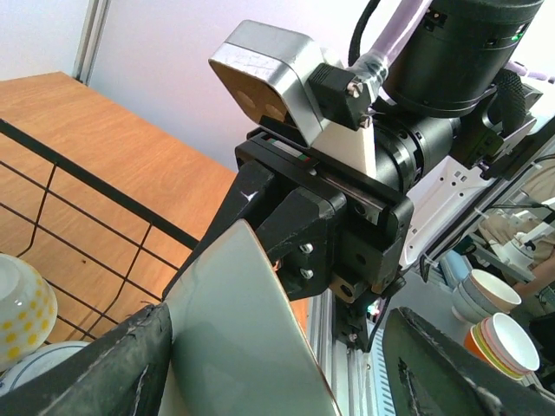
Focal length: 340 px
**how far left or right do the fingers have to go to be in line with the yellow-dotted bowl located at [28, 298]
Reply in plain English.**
Compared with the fingertips, the yellow-dotted bowl sits off to the side by 225 millimetres left.

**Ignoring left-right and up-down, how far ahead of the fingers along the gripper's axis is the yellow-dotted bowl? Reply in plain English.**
The approach-axis offset between the TCP and the yellow-dotted bowl is 160 millimetres.

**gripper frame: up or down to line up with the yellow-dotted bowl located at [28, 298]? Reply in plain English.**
For pointing at the yellow-dotted bowl located at [28, 298], the required vertical shift in the end effector's frame is down.

